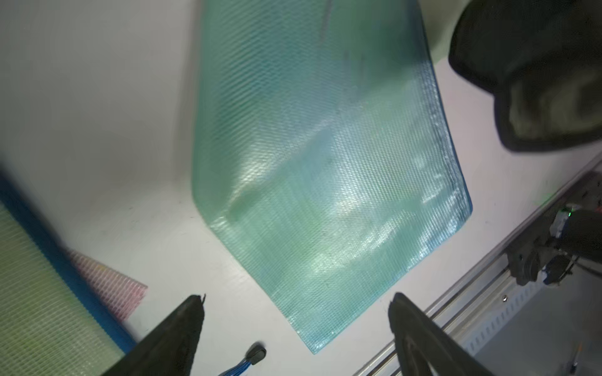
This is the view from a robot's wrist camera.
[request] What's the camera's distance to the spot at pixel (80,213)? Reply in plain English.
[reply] 5.7 in.
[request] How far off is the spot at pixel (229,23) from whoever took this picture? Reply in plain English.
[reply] Around 5.8 in.
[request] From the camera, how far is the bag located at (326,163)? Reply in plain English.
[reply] About 7.3 in from the camera.
